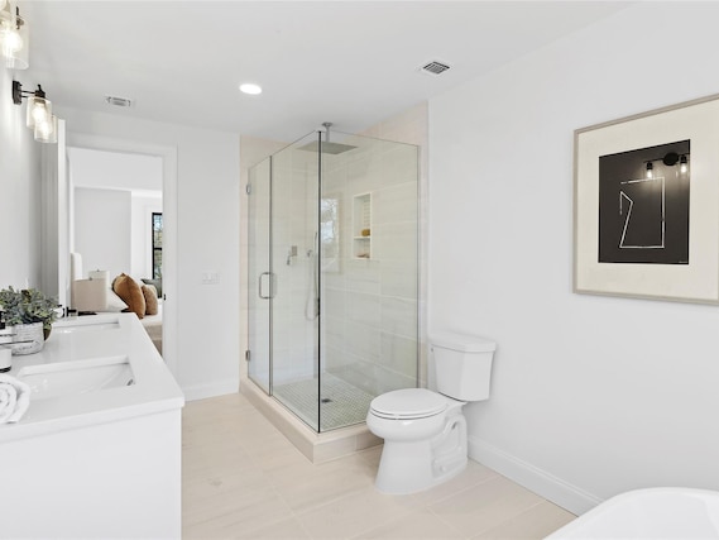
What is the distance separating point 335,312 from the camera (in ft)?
10.4

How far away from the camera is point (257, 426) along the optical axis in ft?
10.4

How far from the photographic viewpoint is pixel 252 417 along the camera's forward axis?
10.9 ft

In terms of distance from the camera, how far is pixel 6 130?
6.55 ft

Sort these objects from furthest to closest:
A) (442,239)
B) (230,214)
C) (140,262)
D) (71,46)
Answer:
(140,262), (230,214), (442,239), (71,46)

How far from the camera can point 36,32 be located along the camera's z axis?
210 centimetres

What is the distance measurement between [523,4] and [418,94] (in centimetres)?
106

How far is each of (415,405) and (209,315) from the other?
217cm

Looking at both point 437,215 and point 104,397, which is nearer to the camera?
point 104,397

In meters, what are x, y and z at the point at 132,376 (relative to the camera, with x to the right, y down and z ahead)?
(-0.80, 0.37, 1.55)

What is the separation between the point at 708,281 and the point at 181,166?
11.6 feet

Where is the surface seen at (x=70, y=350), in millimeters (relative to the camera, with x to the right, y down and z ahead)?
(-1179, 330, 1800)

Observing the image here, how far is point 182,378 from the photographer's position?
3.69 m

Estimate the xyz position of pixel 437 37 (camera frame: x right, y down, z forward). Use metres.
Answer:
(0.38, -1.12, 2.12)

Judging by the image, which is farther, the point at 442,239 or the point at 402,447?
the point at 442,239

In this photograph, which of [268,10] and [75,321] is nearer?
[268,10]

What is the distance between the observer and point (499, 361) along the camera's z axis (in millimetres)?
2482

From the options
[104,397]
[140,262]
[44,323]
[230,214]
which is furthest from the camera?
[140,262]

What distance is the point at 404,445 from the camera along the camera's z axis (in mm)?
2308

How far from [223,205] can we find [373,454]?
2390mm

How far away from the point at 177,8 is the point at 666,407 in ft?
8.65

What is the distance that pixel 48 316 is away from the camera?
177 cm

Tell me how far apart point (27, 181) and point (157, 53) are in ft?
3.34
